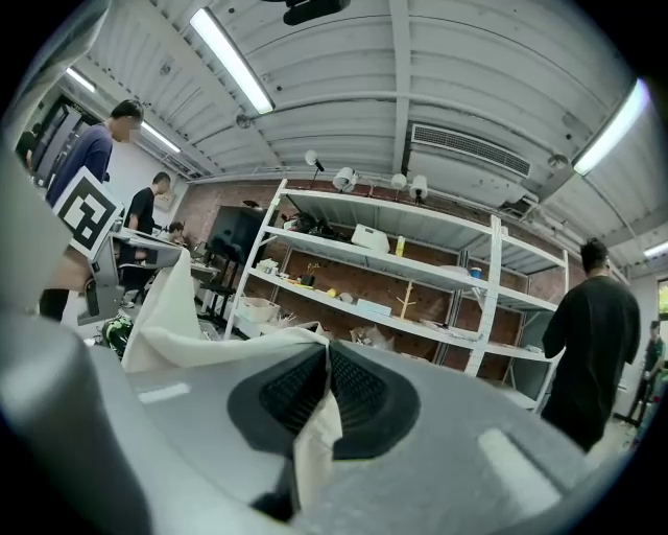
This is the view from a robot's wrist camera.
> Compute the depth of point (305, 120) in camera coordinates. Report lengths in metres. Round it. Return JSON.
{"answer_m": 1.52}
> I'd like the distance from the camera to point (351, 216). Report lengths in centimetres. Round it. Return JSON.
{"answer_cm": 159}
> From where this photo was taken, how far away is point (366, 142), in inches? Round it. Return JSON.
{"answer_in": 64}
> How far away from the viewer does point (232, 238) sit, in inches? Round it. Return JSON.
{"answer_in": 70}
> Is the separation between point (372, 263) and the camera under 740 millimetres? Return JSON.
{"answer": false}
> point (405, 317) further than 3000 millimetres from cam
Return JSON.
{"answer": false}
